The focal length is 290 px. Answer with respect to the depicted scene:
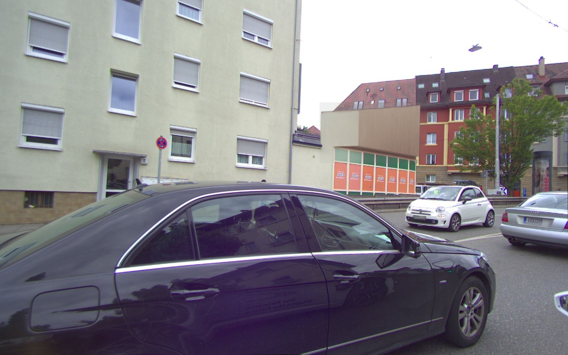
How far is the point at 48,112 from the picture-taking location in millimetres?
9887

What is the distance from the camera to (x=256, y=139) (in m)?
14.1

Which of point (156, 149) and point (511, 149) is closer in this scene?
point (156, 149)

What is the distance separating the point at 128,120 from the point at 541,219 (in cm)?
1274

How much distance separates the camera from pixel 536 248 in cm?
676

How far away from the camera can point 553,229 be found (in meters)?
5.98

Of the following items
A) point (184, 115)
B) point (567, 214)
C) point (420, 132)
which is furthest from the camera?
point (420, 132)

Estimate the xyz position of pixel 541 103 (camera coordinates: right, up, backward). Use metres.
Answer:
(20.09, 5.77, -22.92)

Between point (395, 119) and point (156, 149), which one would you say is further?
point (395, 119)

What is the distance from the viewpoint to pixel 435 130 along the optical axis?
46.8m

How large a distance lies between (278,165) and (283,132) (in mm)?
1660

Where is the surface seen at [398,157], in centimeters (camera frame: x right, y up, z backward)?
(773, 144, -1997)

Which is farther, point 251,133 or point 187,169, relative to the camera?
point 251,133

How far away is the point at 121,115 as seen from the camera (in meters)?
10.9

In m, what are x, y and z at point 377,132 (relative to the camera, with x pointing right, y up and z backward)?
(15.63, 7.78, -49.96)

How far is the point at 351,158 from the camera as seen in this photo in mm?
17489

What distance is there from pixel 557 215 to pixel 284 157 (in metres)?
10.7

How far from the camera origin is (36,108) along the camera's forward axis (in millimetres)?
9653

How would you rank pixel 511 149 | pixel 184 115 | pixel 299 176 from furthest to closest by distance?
pixel 511 149 → pixel 299 176 → pixel 184 115

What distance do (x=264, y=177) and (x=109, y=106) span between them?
6.97 meters

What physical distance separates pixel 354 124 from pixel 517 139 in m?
28.8

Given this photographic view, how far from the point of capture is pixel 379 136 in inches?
1959

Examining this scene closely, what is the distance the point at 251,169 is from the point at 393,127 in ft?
135
